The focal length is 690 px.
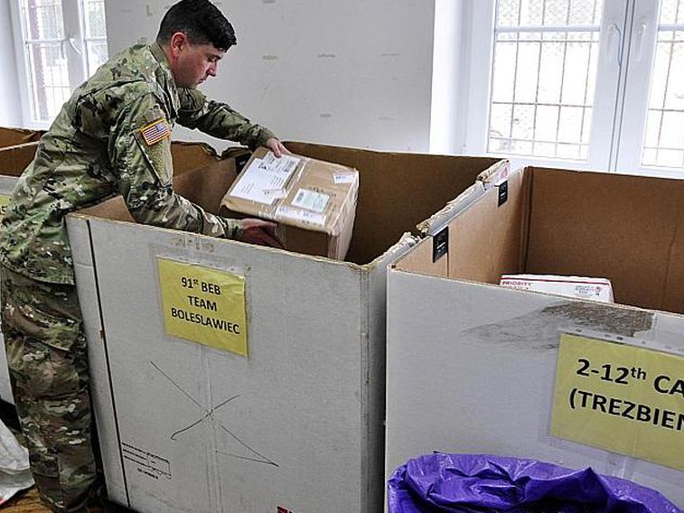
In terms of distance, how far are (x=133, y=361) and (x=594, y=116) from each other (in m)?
1.75

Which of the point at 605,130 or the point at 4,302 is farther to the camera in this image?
the point at 605,130

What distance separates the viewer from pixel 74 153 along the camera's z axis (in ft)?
5.37

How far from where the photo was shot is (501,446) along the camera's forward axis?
3.69 feet

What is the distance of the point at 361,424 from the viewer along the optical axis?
1.30 m

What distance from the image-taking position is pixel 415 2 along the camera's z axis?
2.33 meters

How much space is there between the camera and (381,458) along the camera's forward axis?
1361 mm

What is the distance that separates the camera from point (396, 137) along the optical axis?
249 centimetres

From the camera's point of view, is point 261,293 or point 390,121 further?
point 390,121

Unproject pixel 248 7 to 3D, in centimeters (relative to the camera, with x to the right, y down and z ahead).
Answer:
(-36, -97, 268)

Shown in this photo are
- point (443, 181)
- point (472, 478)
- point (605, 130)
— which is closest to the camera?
point (472, 478)

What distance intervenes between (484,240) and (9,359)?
1.22m

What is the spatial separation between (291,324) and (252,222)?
44 cm

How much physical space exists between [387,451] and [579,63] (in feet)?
5.60

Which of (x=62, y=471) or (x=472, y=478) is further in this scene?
(x=62, y=471)

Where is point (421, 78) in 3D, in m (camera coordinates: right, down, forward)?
(0.28, -0.62, 2.39)

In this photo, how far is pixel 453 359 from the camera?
112 centimetres

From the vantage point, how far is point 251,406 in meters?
1.45

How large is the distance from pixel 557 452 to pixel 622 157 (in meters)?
1.60

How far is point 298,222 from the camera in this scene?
168 cm

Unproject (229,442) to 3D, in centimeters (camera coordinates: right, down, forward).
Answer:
(-25, 41, 152)

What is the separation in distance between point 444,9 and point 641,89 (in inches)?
28.1

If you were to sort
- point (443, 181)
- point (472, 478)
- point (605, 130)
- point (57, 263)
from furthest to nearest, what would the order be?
point (605, 130) → point (443, 181) → point (57, 263) → point (472, 478)
